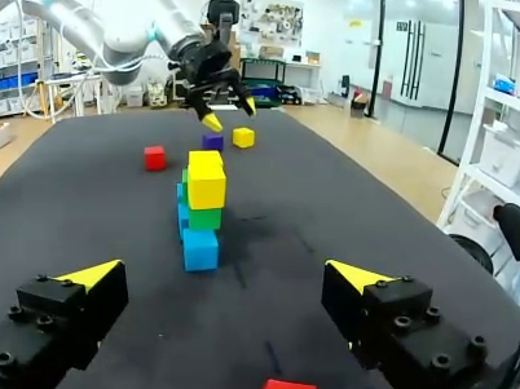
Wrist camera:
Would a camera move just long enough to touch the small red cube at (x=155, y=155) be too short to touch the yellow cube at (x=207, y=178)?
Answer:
no
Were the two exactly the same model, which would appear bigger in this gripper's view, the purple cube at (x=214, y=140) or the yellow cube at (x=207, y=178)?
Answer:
the yellow cube
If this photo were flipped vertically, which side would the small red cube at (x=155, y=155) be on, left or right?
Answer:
left
